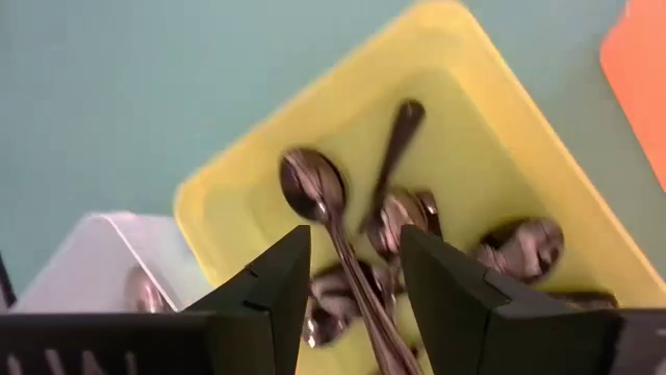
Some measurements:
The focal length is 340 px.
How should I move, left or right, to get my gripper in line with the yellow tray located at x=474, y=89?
right

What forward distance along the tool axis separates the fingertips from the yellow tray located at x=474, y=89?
around 11.1 cm

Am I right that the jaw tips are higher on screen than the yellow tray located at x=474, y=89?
no

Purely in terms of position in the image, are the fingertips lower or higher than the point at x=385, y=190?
lower

